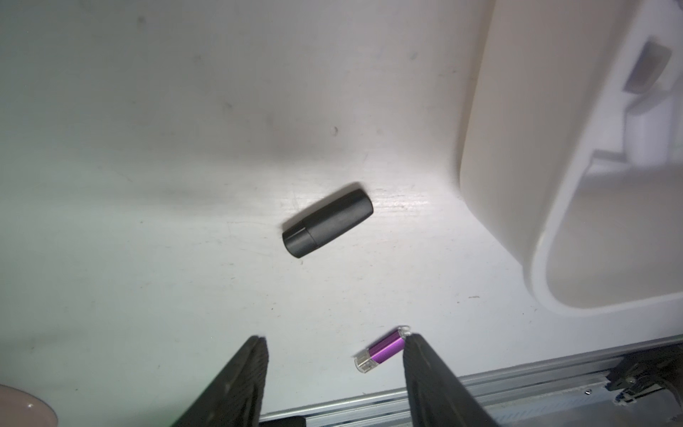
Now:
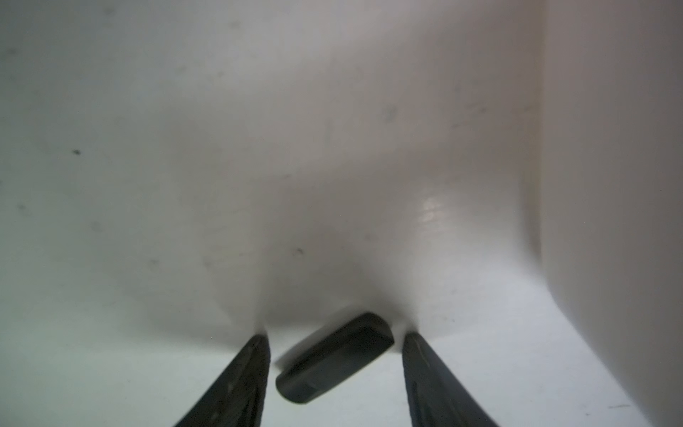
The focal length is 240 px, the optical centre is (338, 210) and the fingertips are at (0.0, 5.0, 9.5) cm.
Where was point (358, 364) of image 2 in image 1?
[347, 225]
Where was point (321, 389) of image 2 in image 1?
[316, 243]
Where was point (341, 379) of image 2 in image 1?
[335, 236]
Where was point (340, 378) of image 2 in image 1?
[334, 235]
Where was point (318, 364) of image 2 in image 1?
[321, 220]
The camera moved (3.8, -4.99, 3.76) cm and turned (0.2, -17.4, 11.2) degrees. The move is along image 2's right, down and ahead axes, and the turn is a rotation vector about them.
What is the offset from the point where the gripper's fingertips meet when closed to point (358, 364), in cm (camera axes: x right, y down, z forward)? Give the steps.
In image 1: (347, 225)
Lens distortion: small
Corrected for the turn = (347, 225) rotated by (-0.2, 17.4, -11.2) degrees = (426, 217)
Parallax in y = 217 - 364 = -147 px
Pixels from centre = 217 - 210 = 7 px
Depth = (focal length * move down - pixels from centre * move ahead) / parallax = (240 * (-4.99) - 7 * 3.76) / (-147) = (-1197.6 - 26.32) / (-147) = -1223.92 / (-147) = 8.3 cm
Right of the camera ~ 0.7 cm
Down from the camera ~ 5.0 cm
From the fingertips = (right, down, depth) - fingertips = (0.7, 5.0, 8.3) - (0.0, 5.0, 9.5) = (0.7, 0.0, -1.2) cm
Between the fingers? yes
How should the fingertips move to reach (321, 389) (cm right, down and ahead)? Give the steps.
In image 1: (316, 243)
Lens distortion: small
Corrected for the turn = (316, 243) rotated by (-0.2, 17.4, -11.2) degrees = (396, 241)
Parallax in y = 241 - 389 = -148 px
Pixels from centre = 241 - 210 = 31 px
Depth = (focal length * move down - pixels from centre * move ahead) / parallax = (240 * (-4.99) - 31 * 3.76) / (-148) = (-1197.6 - 116.56) / (-148) = -1314.16 / (-148) = 8.9 cm
Right of the camera ~ -0.6 cm
Down from the camera ~ 6.2 cm
From the fingertips = (right, down, depth) - fingertips = (-0.6, 6.2, 8.9) - (0.0, 5.0, 9.5) = (-0.6, 1.2, -0.6) cm
Between the fingers? yes
